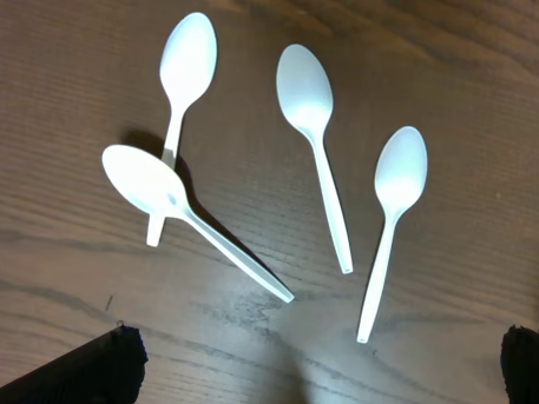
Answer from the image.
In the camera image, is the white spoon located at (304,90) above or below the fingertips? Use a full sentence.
The white spoon located at (304,90) appears above the fingertips in the camera image.

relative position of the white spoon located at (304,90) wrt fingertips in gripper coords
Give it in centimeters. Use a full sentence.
Using the gripper's own axes, the move from the fingertips to the white spoon located at (304,90) is 0.9 centimetres to the left, 3.2 centimetres up and 20.5 centimetres forward.

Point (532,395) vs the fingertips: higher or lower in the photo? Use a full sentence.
In the photo, point (532,395) appears lower than the fingertips.

